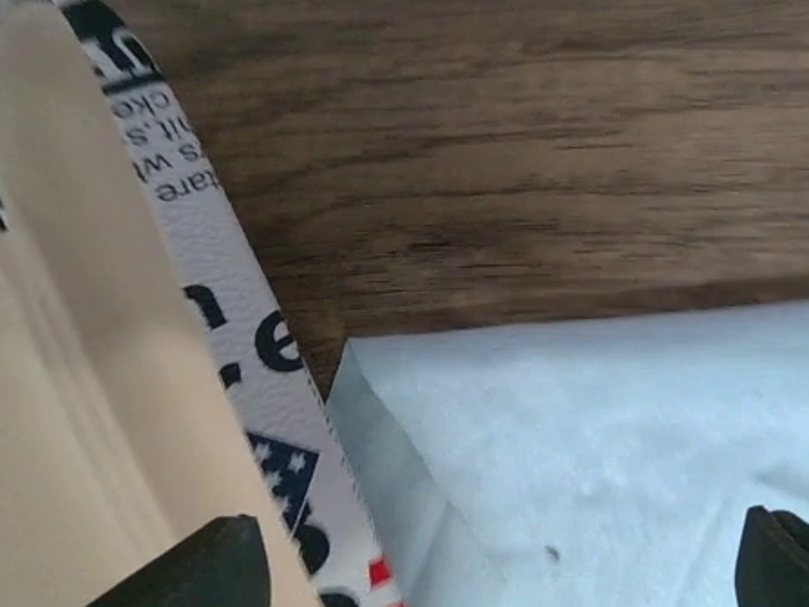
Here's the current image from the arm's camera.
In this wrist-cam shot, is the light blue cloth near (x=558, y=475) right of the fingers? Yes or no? yes
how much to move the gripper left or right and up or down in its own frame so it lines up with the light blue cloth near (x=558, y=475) right: 0.012 m / down: 0.026 m
